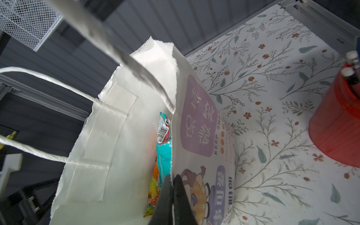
1. From the camera's viewpoint, is the spot at pixel (234, 65) closer in than the white paper bag near (117, 136)?
No
2. How far does the camera sit from the spot at pixel (266, 188)?
10 inches
3. Find the distance between the spot at pixel (121, 75) and the camera.
7 inches
4. Could you tell me how far apart the white paper bag near (117, 136) and the spot at pixel (320, 174) really are?
14 inches
5. Which has the lower depth value, the spot at pixel (320, 174) or the spot at pixel (53, 20)?
The spot at pixel (320, 174)
